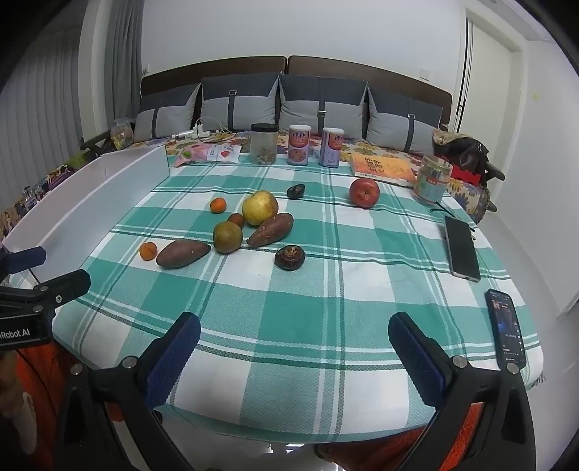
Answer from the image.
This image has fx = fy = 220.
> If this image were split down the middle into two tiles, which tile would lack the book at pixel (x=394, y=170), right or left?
left
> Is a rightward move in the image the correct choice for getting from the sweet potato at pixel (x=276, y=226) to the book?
yes
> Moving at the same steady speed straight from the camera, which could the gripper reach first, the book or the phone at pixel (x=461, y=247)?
the phone
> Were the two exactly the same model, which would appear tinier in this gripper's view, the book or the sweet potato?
the book
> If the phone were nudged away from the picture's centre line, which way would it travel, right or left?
right
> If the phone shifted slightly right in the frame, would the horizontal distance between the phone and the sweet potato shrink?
no
